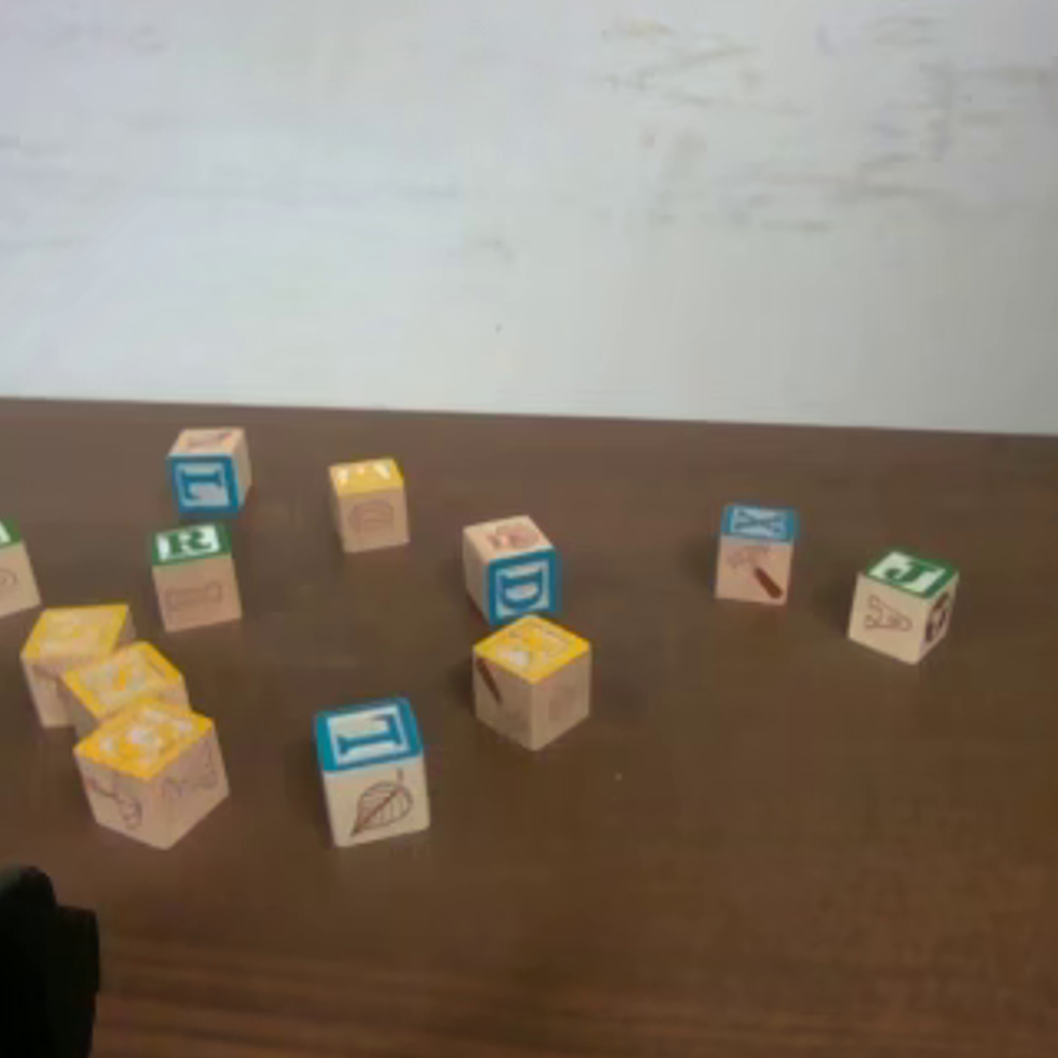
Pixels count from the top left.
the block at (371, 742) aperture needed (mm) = 28
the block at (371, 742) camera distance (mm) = 328
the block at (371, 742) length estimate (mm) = 41
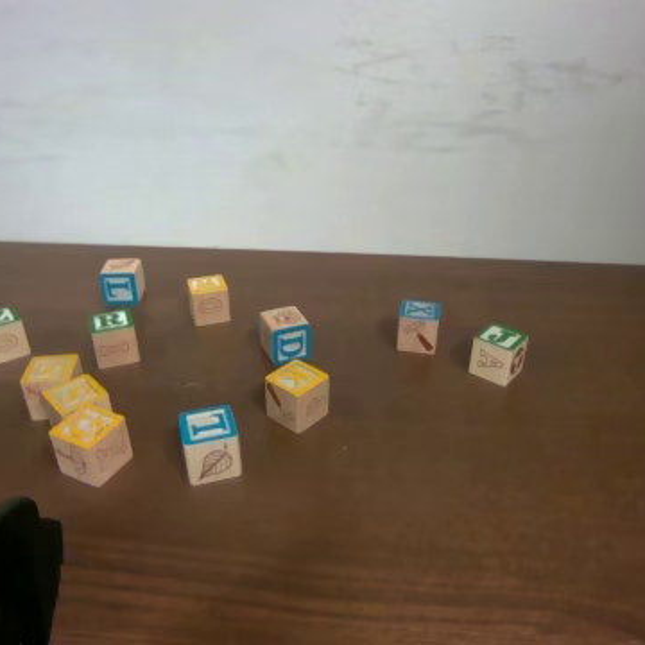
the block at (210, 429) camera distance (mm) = 328
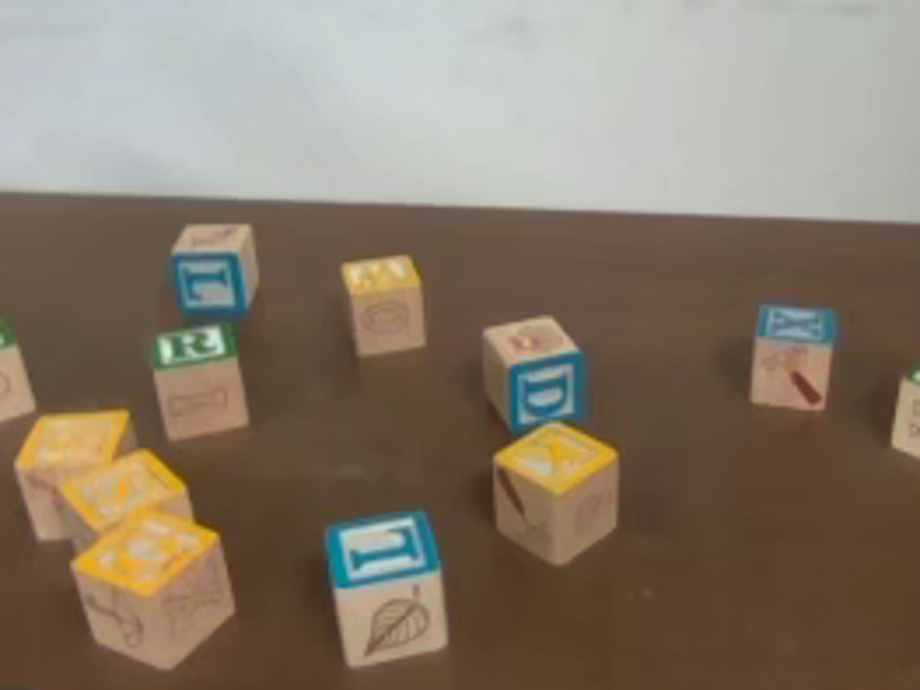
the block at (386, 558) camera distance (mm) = 327
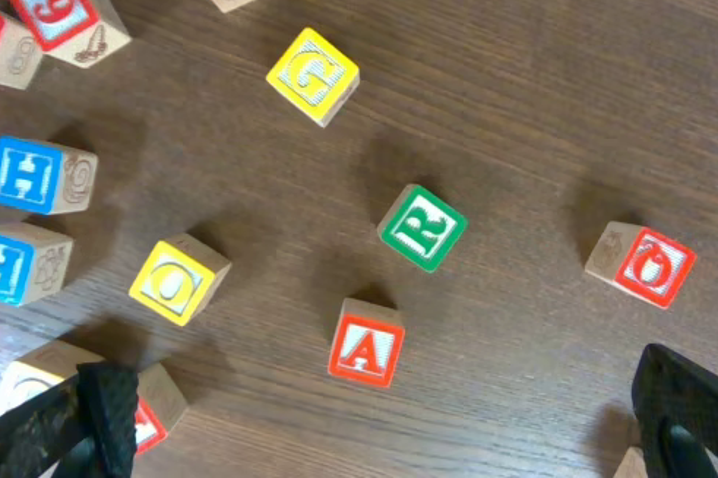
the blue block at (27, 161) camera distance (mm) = 213
